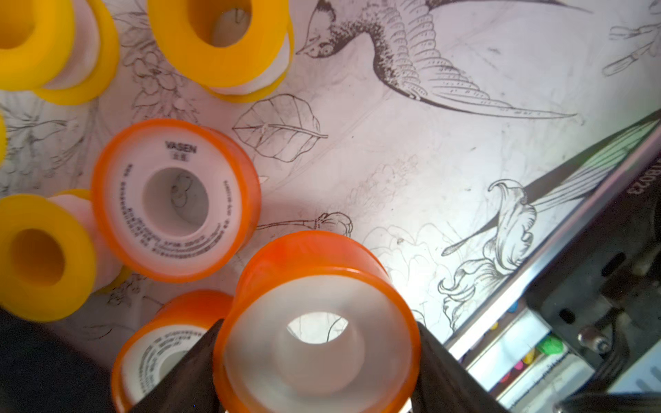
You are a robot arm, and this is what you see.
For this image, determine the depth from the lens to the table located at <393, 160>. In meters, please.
I'd estimate 0.127 m.
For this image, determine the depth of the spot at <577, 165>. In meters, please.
I'd estimate 0.130 m.
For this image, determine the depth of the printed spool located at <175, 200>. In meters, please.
I'd estimate 0.129 m.
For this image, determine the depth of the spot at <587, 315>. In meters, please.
I'd estimate 0.130 m.
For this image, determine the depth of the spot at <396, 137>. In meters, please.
I'd estimate 0.126 m.
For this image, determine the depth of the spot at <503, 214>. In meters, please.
I'd estimate 0.133 m.
